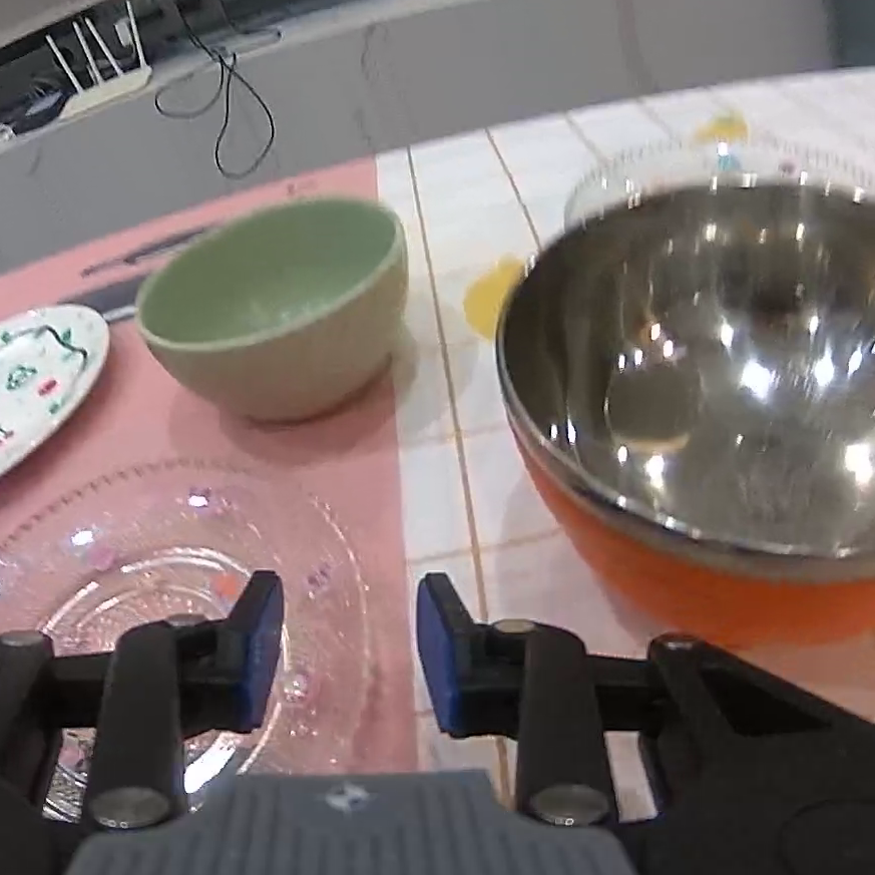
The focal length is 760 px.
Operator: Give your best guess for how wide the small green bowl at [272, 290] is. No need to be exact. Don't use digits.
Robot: Nine centimetres
